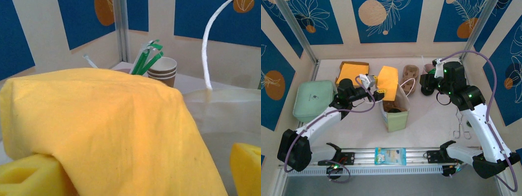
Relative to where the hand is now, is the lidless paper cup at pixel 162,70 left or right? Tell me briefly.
Right, that's it.
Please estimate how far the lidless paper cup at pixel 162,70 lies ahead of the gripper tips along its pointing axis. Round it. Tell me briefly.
42 cm from the fingertips.
